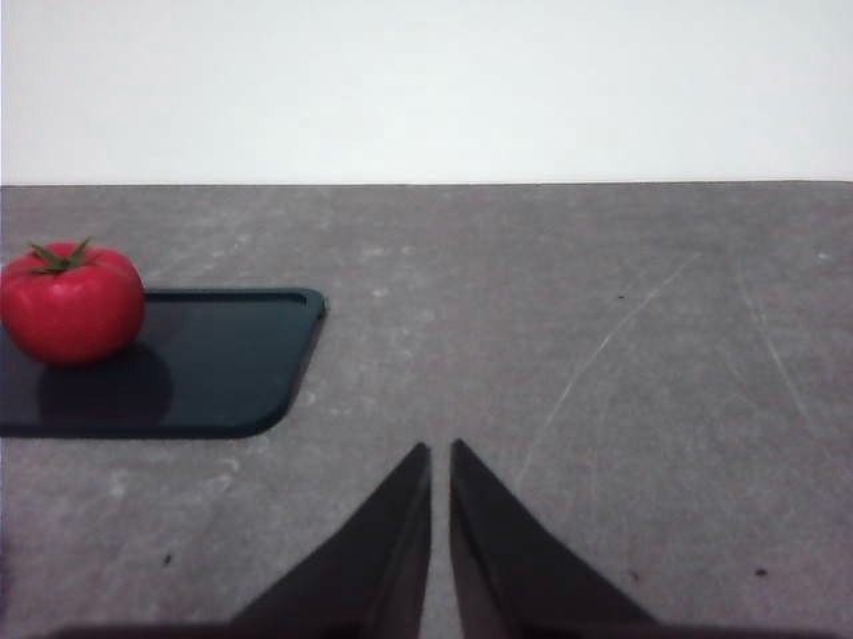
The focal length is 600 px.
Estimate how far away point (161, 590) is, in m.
0.247
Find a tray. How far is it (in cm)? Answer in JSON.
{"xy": [215, 365], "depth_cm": 38.0}
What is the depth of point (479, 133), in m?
0.683
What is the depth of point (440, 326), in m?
0.428
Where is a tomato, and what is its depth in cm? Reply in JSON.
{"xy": [72, 298], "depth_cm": 34.6}
